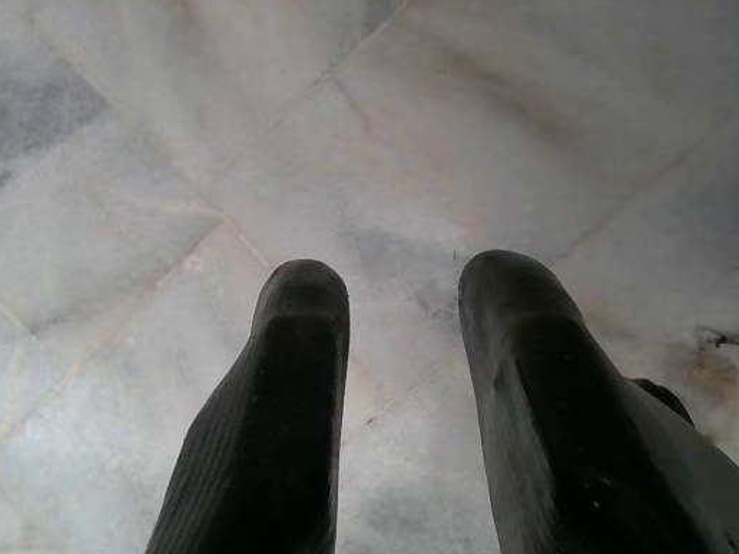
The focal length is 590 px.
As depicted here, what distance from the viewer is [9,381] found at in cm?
65.0

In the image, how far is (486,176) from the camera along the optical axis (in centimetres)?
63.6

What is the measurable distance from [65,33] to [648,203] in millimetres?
671

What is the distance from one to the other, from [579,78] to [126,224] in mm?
523

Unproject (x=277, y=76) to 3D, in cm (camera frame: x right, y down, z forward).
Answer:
(-10.1, -22.0, 63.3)

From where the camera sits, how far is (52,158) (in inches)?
25.16

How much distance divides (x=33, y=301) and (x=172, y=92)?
28.0 centimetres

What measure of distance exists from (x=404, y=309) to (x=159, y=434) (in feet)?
1.000

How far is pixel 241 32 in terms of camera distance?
0.632m

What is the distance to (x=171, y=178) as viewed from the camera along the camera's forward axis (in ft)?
2.093

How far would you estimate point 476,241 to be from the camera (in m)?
0.639

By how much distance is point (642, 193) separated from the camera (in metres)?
0.637

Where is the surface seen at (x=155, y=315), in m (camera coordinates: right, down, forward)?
(-0.237, 0.043, 0.644)

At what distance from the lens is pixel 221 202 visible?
638 mm
